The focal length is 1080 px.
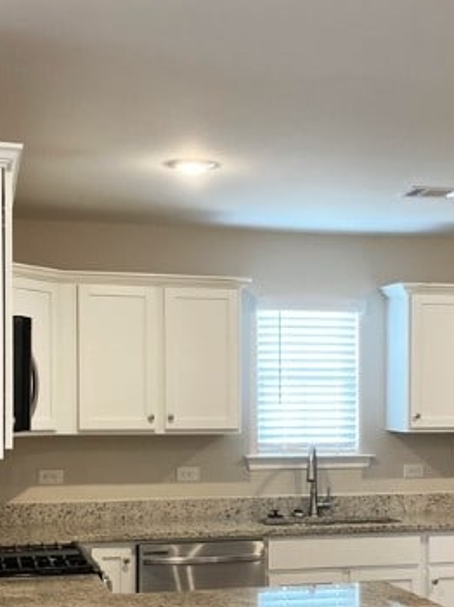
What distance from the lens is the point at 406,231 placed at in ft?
20.1

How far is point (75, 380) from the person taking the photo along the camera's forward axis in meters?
5.53

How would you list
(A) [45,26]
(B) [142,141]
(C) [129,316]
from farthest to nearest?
(C) [129,316], (B) [142,141], (A) [45,26]

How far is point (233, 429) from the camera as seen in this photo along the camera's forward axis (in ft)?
18.8

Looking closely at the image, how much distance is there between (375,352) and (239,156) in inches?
89.7

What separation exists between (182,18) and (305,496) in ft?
12.2

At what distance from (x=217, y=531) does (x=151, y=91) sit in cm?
261

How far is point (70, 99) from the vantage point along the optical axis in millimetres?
3603

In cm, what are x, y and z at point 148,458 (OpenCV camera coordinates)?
(-43, 85, 593)

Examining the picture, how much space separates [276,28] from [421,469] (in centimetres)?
386

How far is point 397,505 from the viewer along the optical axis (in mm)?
6156

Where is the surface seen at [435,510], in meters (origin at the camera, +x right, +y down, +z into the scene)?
(1.22, 1.21, 6.22)

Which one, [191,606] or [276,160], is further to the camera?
[276,160]

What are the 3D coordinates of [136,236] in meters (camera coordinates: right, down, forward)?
(-0.49, -0.35, 6.00)

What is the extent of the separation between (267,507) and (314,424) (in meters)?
0.55

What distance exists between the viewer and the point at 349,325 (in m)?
6.29

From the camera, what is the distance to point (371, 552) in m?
5.52

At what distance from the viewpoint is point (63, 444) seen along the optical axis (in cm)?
581

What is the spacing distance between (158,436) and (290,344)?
93 centimetres

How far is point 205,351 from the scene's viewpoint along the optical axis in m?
5.72

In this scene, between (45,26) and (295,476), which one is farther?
(295,476)

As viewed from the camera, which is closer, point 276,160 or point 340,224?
point 276,160

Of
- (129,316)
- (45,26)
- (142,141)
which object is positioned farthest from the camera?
(129,316)
